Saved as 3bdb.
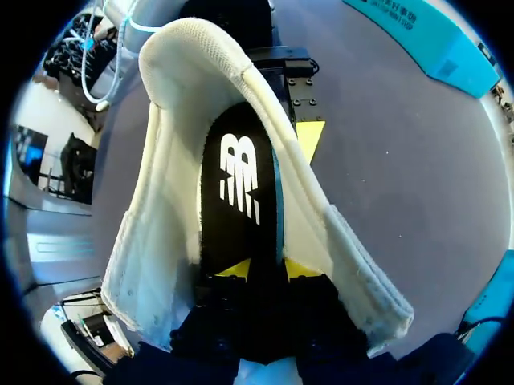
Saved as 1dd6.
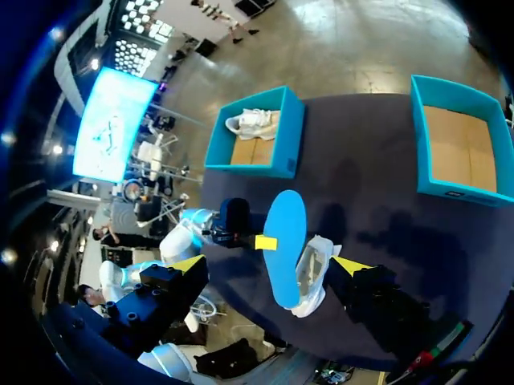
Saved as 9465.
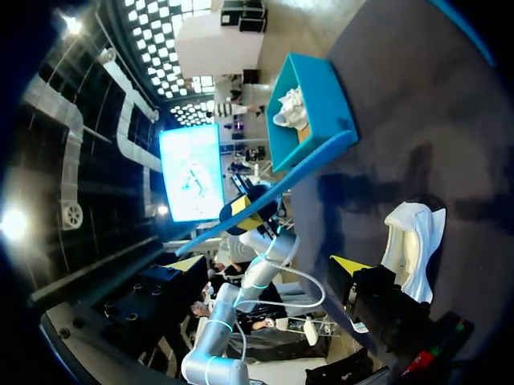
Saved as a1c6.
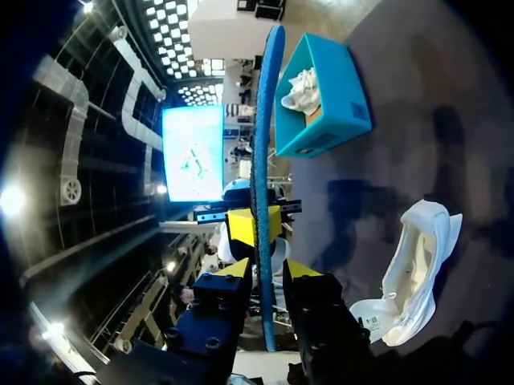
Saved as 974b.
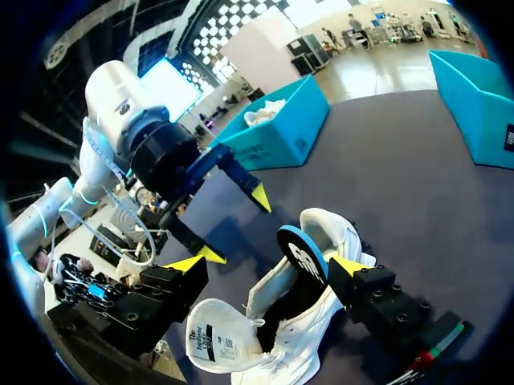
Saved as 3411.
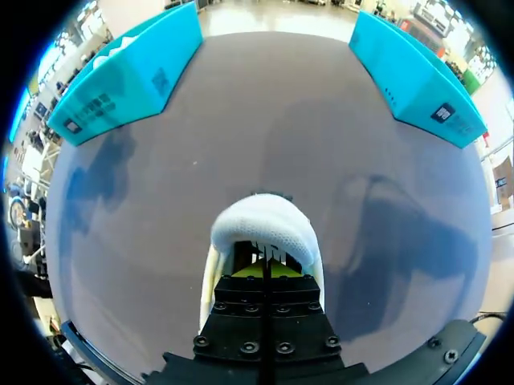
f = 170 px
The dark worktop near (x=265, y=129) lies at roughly 8.0 in from the camera.
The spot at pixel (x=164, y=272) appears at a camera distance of 6.2 in.
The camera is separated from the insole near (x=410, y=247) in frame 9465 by 8.5 in.
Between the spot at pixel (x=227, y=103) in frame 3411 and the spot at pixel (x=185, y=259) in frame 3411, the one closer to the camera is the spot at pixel (x=185, y=259) in frame 3411.
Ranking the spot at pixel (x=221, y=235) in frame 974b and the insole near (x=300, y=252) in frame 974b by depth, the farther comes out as the spot at pixel (x=221, y=235) in frame 974b.
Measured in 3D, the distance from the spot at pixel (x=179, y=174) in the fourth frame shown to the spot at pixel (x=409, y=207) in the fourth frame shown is 72.0 in.
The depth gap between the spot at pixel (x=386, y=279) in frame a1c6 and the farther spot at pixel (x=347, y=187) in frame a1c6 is 10.5 in.
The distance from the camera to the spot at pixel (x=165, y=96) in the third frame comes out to 200.9 in.
